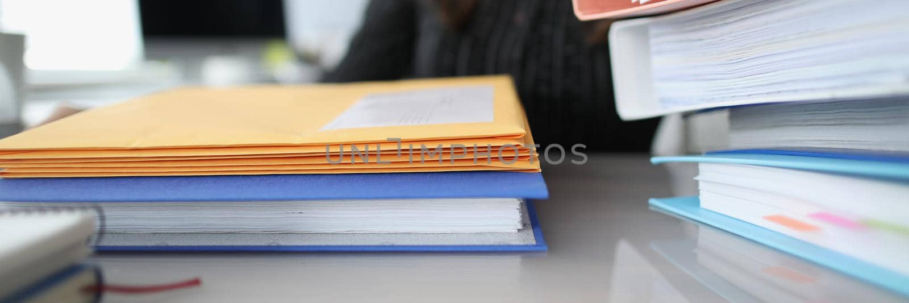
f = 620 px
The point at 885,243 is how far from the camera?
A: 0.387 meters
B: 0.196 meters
B
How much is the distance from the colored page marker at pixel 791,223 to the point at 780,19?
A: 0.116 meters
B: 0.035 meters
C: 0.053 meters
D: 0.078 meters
D
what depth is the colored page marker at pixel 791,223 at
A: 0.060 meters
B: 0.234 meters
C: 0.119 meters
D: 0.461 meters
B
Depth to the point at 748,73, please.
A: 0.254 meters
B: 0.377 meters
A
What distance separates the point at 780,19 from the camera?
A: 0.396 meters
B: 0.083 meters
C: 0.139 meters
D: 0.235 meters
D
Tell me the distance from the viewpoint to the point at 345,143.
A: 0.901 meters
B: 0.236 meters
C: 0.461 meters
B
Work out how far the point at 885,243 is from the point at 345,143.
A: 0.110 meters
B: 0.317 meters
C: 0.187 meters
C
